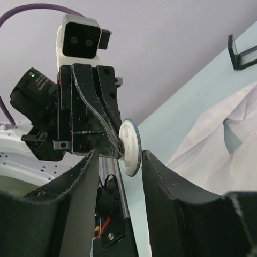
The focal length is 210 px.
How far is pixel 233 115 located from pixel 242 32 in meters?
0.412

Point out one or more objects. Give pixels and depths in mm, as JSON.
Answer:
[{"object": "shirt", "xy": [248, 139], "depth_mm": 384}, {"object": "brooch", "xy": [129, 146], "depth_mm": 153}]

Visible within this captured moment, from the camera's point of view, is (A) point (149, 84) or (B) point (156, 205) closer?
(B) point (156, 205)

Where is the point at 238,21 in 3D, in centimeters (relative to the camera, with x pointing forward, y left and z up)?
(68.1, -35.6, 34.6)

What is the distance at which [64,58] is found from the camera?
0.807 feet

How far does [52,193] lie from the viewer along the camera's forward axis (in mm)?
73

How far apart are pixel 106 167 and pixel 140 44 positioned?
0.420m

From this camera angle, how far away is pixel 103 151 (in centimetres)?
18.7

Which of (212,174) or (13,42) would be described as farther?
(13,42)

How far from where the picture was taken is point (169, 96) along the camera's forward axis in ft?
2.505

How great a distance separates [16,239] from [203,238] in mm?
39

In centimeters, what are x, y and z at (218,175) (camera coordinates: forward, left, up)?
(39.0, -16.7, -8.8)

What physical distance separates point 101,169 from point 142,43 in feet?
1.448

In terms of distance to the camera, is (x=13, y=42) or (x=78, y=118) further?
(x=13, y=42)

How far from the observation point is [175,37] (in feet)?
2.222

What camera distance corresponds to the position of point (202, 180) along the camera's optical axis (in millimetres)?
409

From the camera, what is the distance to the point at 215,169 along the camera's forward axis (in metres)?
0.400

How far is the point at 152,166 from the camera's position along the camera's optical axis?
107 mm
